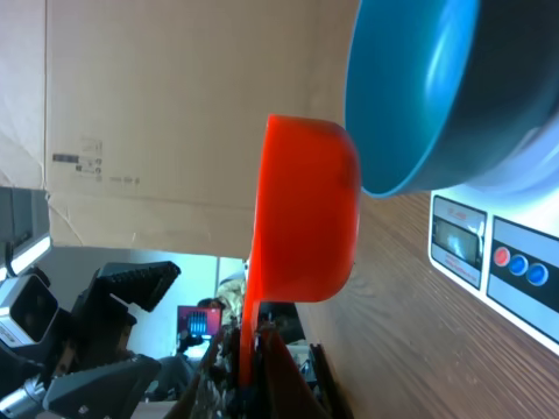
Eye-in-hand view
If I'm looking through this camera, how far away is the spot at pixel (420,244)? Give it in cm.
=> The depth is 37.8cm.
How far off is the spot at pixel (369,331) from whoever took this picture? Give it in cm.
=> Around 48.4cm.
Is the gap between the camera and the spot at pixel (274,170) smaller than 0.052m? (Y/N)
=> N
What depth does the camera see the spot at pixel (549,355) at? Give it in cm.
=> Roughly 22.7cm.
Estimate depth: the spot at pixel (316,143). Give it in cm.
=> It's about 9.7cm away.
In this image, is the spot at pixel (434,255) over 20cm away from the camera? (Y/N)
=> Y
